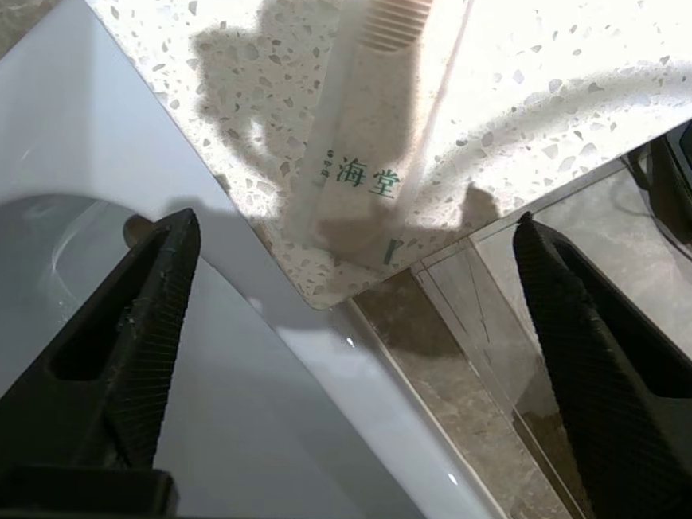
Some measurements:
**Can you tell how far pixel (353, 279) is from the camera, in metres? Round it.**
0.19 m.

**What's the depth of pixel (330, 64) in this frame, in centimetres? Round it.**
15 cm.

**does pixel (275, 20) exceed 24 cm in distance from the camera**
No.

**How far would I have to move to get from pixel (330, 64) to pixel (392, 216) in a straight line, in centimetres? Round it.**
5 cm.

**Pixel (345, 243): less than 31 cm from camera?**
Yes.

